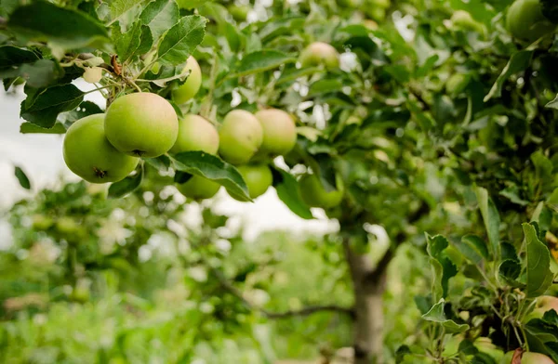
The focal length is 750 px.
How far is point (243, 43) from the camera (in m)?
0.929
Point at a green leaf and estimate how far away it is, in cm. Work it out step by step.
Position in the image: (213, 171)
Edge pixels: (177, 154), (247, 188)
Size in the image = sqrt((247 - 177)**2 + (188 - 154)**2) = 78 px
True size ~ 7.7 cm
Distance from the camera = focal length * true size / size in the image = 750 * 7.7 / 78 = 74.0 cm
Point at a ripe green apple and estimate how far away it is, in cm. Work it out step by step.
Position in the image: (95, 152)
Edge pixels: (70, 127), (123, 178)
Size in the image = sqrt((123 - 70)**2 + (178 - 127)**2) = 74 px
True size ~ 6.8 cm
Distance from the camera = focal length * true size / size in the image = 750 * 6.8 / 74 = 68.9 cm
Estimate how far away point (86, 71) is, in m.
0.671
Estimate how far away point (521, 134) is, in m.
0.942
